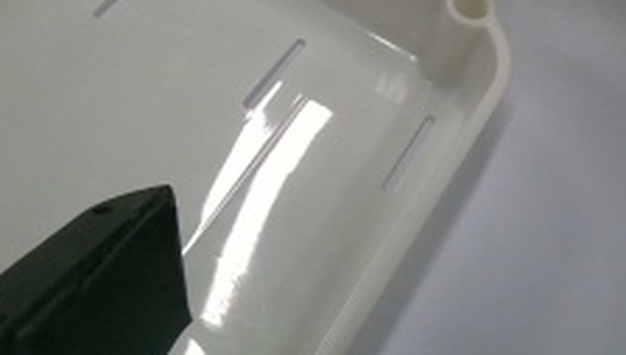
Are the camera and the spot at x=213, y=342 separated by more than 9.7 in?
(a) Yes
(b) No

(b)

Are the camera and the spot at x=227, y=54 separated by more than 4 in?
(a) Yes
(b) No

(a)

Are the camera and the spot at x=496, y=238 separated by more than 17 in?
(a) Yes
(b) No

(b)

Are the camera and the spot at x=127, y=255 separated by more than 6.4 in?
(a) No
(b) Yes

(a)

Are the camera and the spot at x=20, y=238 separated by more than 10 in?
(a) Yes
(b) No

(b)

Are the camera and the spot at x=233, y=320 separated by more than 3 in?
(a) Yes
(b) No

(a)

